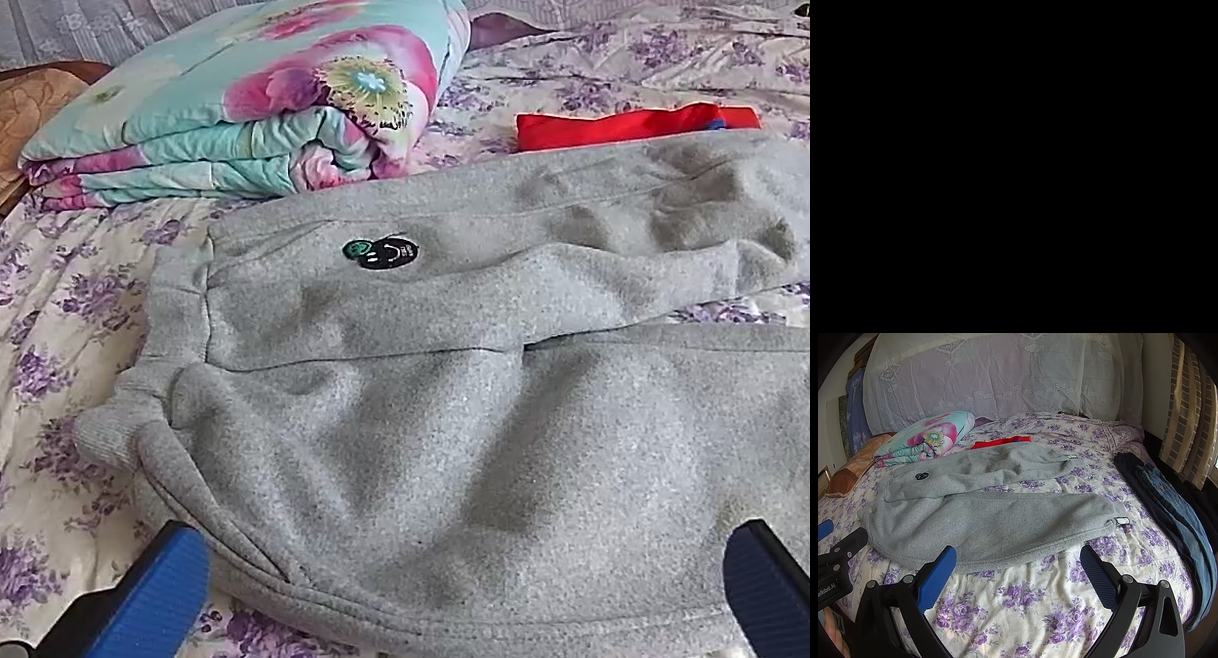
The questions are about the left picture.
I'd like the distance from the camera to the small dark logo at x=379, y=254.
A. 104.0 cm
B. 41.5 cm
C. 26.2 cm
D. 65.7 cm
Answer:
B.
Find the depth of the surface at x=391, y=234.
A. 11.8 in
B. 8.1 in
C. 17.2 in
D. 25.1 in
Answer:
C.
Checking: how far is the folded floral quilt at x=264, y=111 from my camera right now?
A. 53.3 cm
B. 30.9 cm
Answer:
A.
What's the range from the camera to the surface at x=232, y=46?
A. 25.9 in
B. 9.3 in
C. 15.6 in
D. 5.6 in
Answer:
A.
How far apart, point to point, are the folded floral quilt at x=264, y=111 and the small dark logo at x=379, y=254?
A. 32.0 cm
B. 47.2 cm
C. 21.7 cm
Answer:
C.
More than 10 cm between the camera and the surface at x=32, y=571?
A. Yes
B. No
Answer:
A.
